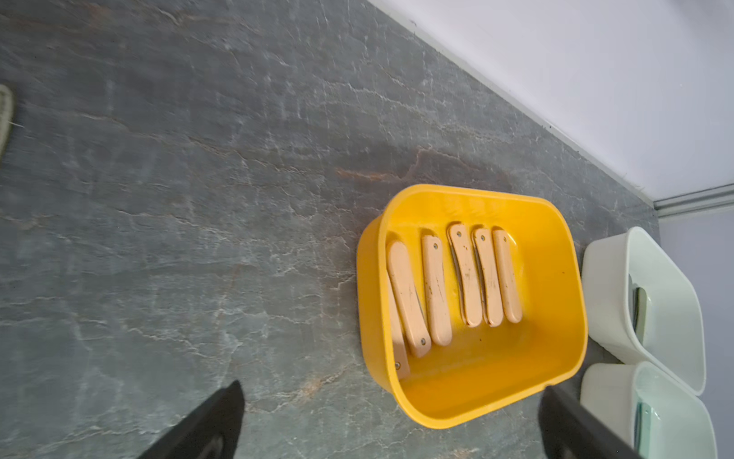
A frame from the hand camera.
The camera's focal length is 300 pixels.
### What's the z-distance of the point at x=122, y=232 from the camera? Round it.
around 20cm

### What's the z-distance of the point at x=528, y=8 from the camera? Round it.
around 35cm

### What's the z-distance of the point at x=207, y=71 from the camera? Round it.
around 24cm

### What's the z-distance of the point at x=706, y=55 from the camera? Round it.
around 36cm

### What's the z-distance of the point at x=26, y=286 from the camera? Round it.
around 18cm

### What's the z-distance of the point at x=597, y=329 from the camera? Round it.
around 39cm

